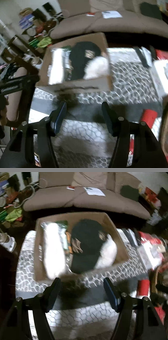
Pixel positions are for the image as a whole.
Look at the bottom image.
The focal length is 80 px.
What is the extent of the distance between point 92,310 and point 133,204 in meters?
1.352

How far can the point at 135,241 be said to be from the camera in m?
0.479

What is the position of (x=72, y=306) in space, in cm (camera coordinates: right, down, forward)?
(-4.8, 22.0, 29.7)

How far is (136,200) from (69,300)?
1658 mm

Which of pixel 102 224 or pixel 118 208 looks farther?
pixel 118 208

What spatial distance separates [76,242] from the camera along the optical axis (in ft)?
0.877

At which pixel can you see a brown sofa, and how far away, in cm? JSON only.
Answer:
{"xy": [95, 200], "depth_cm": 71.8}

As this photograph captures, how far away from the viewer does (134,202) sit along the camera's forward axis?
2.948 ft

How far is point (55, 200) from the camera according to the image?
687mm

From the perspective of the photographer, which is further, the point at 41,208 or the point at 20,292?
the point at 41,208

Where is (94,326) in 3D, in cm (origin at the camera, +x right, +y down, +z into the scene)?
(5.0, 32.8, 26.1)

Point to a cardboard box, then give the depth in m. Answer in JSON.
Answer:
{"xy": [109, 221], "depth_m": 0.334}

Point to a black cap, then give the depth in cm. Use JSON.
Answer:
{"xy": [86, 244], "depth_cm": 26.7}

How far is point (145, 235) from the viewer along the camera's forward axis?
480 millimetres

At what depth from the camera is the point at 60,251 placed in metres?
0.285

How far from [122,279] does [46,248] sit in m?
0.385

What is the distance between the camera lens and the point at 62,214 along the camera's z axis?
320mm

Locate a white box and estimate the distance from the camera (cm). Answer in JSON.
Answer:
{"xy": [150, 254], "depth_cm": 35.0}

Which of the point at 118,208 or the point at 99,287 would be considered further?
the point at 118,208

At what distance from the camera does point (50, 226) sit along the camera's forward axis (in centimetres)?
31.2

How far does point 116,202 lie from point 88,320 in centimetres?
111.9
